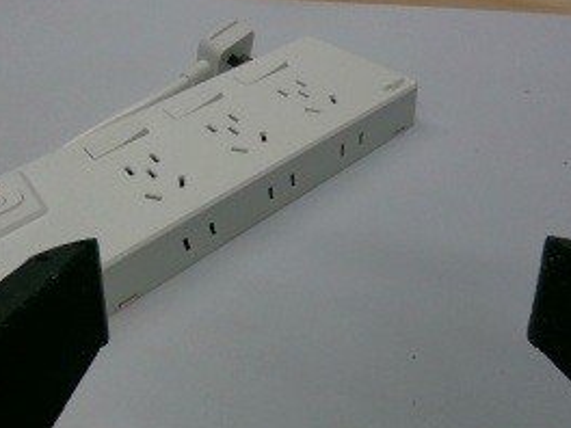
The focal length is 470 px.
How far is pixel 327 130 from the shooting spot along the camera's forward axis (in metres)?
0.215

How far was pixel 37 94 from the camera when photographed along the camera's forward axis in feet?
1.028

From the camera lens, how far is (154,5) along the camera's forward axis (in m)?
0.411

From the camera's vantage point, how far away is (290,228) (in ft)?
0.683

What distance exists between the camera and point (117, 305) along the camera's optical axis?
181 millimetres

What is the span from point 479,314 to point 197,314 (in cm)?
10.4

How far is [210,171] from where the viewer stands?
0.200 metres

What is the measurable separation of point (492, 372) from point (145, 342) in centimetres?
12.1

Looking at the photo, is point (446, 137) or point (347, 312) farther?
point (446, 137)

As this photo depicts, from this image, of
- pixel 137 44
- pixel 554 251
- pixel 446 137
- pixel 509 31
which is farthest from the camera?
pixel 137 44

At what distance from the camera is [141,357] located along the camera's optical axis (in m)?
0.167

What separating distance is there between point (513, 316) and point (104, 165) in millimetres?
177

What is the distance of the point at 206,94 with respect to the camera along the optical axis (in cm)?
24.4

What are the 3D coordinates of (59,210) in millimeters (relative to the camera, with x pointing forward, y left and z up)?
(190, 93, 1)

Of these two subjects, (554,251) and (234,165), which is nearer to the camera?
(554,251)

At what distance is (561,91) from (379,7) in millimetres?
159

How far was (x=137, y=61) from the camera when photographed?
0.336m

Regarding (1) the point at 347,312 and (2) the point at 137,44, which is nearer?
(1) the point at 347,312

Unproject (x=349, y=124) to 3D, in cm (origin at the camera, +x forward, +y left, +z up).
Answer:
(22.0, -2.9, 4.1)

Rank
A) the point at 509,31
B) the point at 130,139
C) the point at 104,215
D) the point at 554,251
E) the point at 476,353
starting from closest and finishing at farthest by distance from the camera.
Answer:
the point at 554,251
the point at 476,353
the point at 104,215
the point at 130,139
the point at 509,31

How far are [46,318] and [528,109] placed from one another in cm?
26.2

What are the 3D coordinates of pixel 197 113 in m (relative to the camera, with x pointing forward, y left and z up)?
(0.233, 0.043, 0.050)

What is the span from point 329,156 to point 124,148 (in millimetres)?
96
